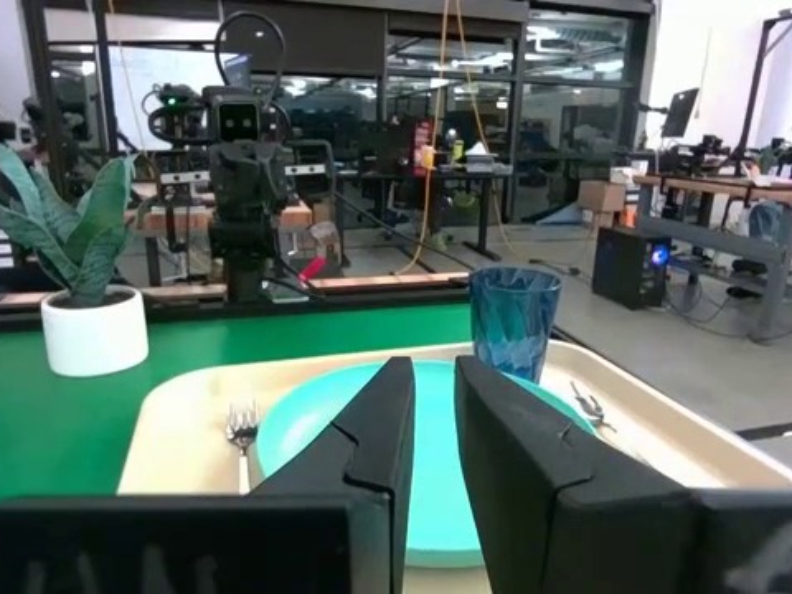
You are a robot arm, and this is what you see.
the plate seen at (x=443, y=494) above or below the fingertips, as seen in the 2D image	below
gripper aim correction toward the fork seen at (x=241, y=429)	0.141m to the left and 0.214m down
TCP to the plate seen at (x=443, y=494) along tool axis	0.205m
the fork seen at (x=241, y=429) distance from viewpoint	0.456m
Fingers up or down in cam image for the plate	down
